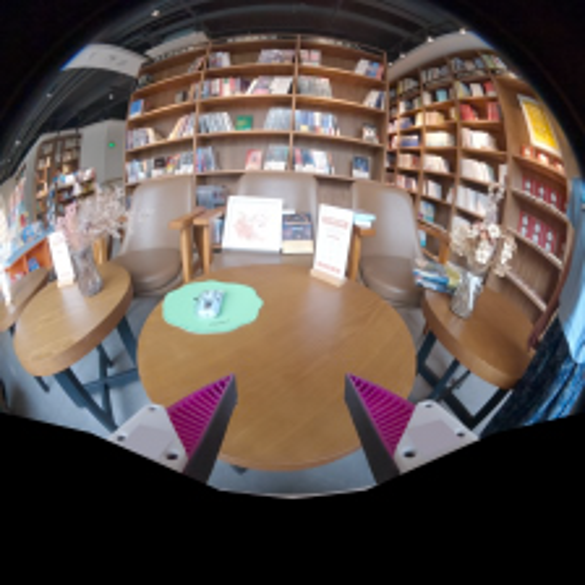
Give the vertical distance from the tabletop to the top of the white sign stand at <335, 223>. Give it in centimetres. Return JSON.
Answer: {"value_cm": 20.5}
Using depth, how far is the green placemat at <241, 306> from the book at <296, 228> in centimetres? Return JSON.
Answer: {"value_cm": 72.6}
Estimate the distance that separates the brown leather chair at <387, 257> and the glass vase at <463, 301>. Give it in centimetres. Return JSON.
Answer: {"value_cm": 72.6}
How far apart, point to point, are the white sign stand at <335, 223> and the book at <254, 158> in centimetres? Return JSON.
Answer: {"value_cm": 184.2}
